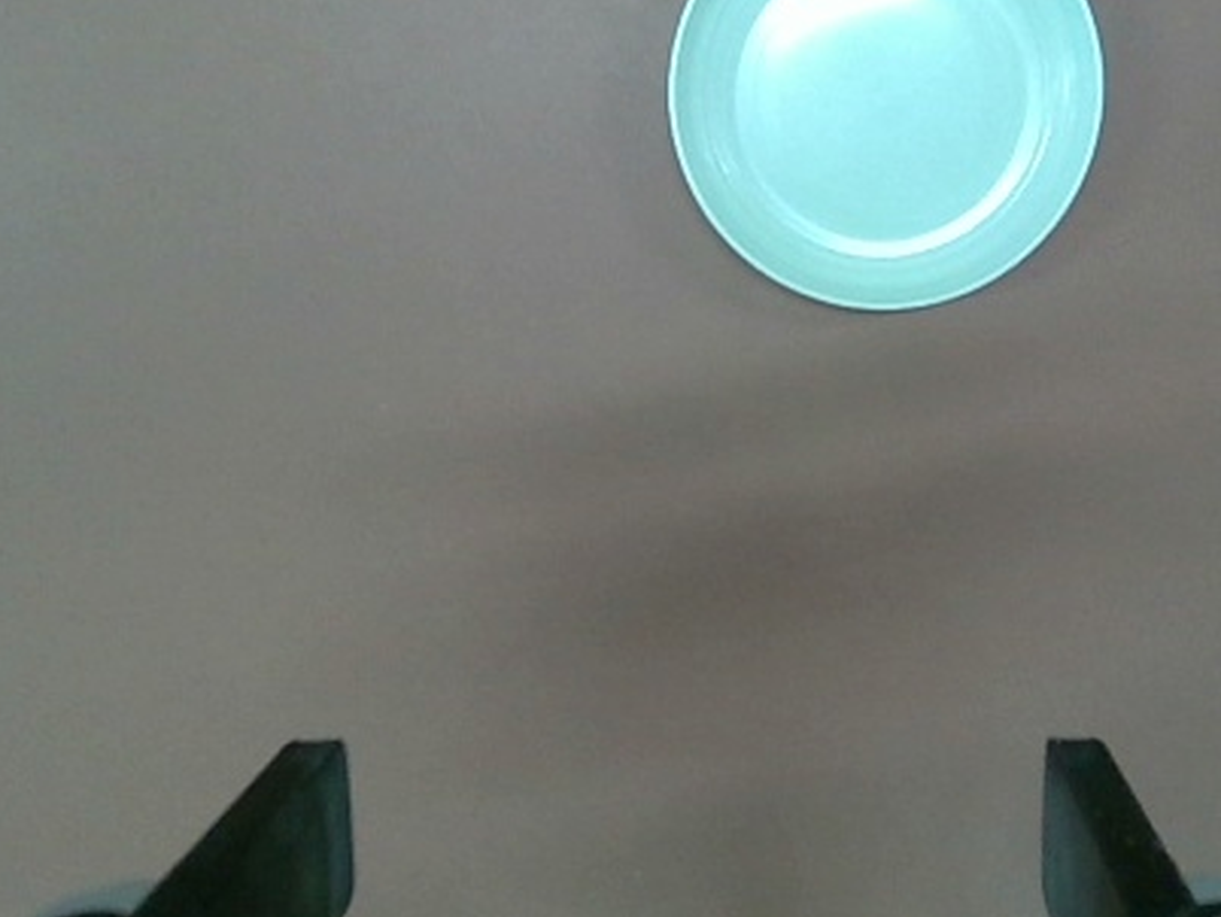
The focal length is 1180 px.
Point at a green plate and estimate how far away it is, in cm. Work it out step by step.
Pixel: (882, 56)
Edge pixels: (669, 89), (1101, 89)
Span in the image = 1101 - 669 = 432 px
Actual span: about 19.6 cm
Depth = focal length * actual span / span in the image = 1180 * 19.6 / 432 = 53.5 cm
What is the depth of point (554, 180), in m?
0.561
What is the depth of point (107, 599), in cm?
59.0
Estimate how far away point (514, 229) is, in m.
0.565
